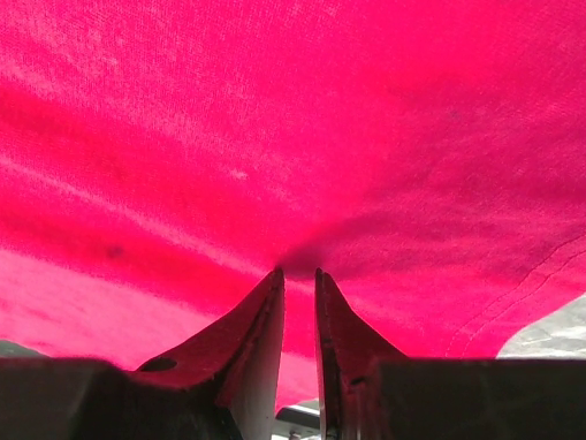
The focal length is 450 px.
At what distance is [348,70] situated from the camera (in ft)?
0.31

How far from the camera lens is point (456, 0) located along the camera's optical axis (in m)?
0.08

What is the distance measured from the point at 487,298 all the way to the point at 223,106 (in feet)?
0.37

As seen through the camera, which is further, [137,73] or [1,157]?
[1,157]

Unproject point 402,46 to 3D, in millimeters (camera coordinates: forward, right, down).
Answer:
(87, 21, -33)

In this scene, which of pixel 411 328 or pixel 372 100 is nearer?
pixel 372 100

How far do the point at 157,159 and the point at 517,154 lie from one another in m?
0.09

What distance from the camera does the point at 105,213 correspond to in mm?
153

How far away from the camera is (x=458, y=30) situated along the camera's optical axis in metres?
0.08

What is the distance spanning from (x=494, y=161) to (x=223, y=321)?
73 millimetres

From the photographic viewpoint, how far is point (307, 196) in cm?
13.0

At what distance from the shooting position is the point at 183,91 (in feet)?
0.35

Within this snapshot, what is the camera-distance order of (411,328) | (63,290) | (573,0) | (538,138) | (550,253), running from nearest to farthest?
(573,0) → (538,138) → (550,253) → (411,328) → (63,290)

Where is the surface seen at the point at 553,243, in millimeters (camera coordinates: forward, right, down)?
(125, 74, 7)

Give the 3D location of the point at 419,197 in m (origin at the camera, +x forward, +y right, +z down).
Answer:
(0.120, 0.034, -0.006)

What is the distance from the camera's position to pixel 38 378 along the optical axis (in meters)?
0.03

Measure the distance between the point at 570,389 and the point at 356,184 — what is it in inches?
3.66

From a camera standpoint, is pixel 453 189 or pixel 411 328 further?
pixel 411 328

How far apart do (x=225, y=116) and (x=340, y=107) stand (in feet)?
0.09

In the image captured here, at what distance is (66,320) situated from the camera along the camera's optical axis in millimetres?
259

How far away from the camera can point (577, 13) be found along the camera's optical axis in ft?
0.24

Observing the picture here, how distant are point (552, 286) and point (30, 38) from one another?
0.16 meters

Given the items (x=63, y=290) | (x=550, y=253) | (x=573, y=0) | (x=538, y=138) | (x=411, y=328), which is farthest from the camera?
(x=63, y=290)
